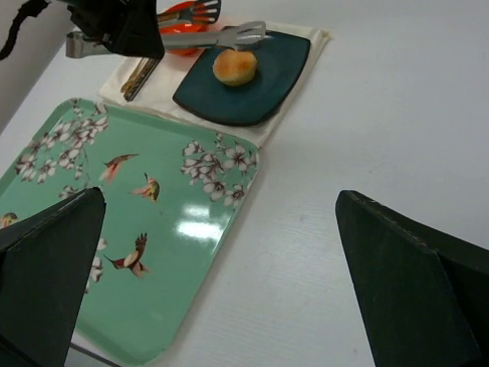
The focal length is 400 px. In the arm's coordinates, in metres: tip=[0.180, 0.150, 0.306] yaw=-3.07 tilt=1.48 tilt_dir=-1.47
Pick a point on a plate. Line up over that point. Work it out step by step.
Plate: pixel (175, 180)
Going straight down, the gripper lands at: (333, 336)
Gap right in the picture ≈ -0.186 m
Gap up in the picture ≈ 0.213 m
Picture right, in the arm's axes = (cos(yaw), sin(yaw)) = (cos(-3.07), sin(-3.07)) = (-0.997, -0.072)
Picture up, in the arm's axes = (-sin(yaw), cos(yaw)) = (0.072, -0.997)
Move = gap right × picture right + gap up × picture up = -0.186 × (-0.997, -0.072) + 0.213 × (0.072, -0.997) = (0.201, -0.199) m
Goal = tip + move = (0.180, 0.150) + (0.201, -0.199) = (0.381, -0.049) m
Length of the move = √(0.201² + (-0.199)²) = 0.283 m
Lined up before the move (within 0.02 m)? 0.283 ≥ 0.02, so no
